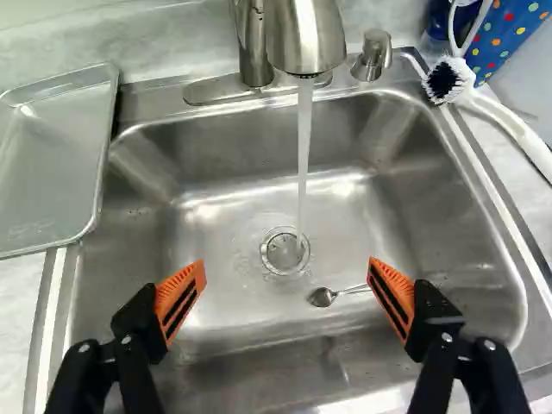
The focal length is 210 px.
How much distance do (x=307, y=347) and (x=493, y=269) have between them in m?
0.320

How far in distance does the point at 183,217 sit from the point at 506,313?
0.567 meters

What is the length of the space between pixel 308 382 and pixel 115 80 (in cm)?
57.5

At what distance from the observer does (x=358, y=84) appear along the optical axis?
359 millimetres

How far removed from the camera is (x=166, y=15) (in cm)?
30.9

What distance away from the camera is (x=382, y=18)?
361 millimetres

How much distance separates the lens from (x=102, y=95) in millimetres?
352

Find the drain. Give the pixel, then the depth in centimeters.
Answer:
[285, 251], 47.4 centimeters

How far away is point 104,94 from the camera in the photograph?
13.86 inches

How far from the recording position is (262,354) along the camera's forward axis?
38.0cm

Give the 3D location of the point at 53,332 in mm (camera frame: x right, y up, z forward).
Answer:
(-268, -137, 228)

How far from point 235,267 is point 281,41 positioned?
16.47 inches

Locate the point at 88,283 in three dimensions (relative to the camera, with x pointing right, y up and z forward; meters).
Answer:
(-0.250, -0.088, 0.257)

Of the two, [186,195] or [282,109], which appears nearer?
[282,109]

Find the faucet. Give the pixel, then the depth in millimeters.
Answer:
[305,34], 119 millimeters

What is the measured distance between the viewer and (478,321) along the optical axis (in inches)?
10.82

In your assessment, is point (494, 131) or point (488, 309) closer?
point (488, 309)

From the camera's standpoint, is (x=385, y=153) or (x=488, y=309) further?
(x=385, y=153)

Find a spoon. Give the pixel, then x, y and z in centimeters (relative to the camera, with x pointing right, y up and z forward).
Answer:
(321, 297), at (7.9, -17.5, 43.8)

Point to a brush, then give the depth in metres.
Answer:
[448,79], 0.301 metres

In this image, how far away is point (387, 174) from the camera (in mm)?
461
